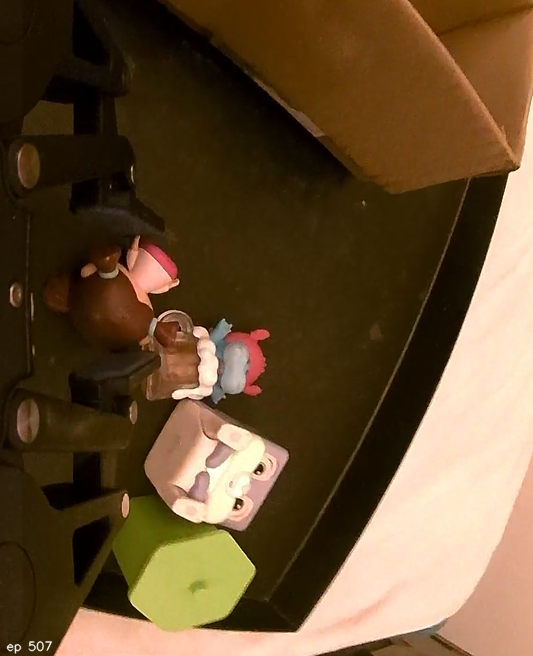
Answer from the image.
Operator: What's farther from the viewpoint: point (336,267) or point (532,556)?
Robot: point (532,556)
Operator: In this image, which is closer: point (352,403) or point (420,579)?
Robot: Looks like point (352,403).
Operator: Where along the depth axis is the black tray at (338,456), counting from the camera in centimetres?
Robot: Its depth is about 25.6 centimeters.
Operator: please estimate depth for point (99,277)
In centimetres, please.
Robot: Approximately 13.9 centimeters.
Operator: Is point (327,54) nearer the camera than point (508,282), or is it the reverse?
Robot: That would be point (327,54).
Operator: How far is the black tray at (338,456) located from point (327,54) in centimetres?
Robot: Roughly 21.7 centimeters.
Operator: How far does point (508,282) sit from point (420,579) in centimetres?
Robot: It's about 27.9 centimeters.
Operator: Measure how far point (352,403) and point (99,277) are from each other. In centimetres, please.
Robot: My estimate is 17.1 centimeters.
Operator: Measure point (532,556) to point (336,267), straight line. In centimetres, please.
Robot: I'd say 137.8 centimeters.
